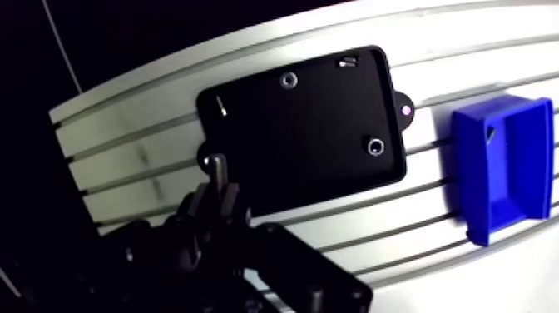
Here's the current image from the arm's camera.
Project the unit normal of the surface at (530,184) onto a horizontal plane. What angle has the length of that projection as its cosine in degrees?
6
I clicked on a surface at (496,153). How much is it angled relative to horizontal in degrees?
2
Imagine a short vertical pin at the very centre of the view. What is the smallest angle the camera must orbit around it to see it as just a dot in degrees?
16
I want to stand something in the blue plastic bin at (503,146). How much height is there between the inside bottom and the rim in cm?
6.8
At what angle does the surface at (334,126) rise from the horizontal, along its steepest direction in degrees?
1
